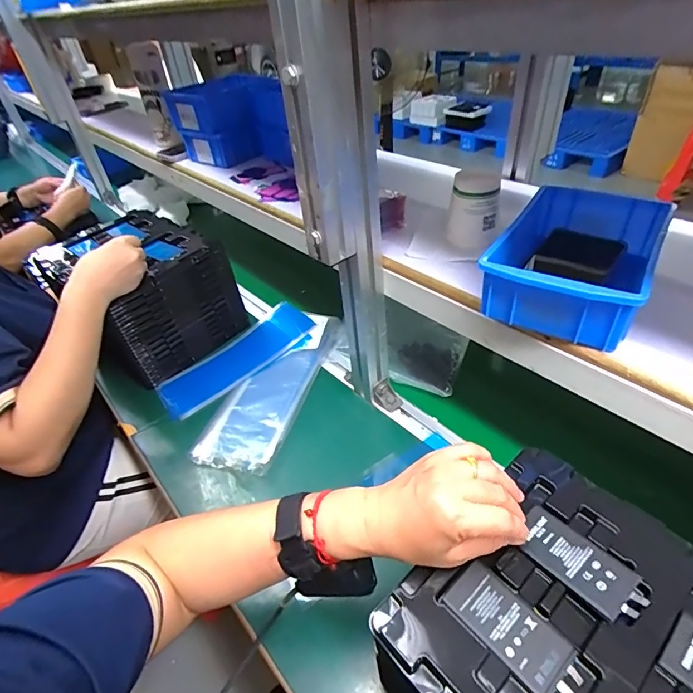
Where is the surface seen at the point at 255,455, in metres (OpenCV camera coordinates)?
(-0.124, 0.148, 0.594)

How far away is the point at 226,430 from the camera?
0.622 m

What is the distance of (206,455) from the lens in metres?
0.599

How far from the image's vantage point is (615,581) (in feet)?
1.050

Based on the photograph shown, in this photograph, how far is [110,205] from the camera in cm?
133.1

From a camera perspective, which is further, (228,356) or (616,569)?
(228,356)

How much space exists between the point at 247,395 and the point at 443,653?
45.8 cm

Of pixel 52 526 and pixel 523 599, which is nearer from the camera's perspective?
pixel 523 599

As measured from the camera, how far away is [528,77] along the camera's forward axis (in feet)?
1.912

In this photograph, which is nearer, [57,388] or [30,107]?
[57,388]

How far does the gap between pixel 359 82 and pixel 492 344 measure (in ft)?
0.950

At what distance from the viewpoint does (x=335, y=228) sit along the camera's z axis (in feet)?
1.513

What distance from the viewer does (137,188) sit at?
133.5 cm

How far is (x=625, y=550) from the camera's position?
0.340 m

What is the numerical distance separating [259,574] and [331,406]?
322 millimetres

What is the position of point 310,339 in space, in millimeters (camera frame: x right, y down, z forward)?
(-62, -12, 747)

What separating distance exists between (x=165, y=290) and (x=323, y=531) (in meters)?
0.468

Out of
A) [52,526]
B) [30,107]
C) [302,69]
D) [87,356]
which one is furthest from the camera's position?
[30,107]

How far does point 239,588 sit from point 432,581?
6.39 inches

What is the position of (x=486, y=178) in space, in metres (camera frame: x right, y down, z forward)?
(0.158, -0.190, 0.494)

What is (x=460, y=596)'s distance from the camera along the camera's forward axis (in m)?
0.328

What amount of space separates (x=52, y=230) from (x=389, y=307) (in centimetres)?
89.4

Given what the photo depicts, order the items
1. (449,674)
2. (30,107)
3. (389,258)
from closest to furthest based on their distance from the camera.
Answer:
(449,674) < (389,258) < (30,107)
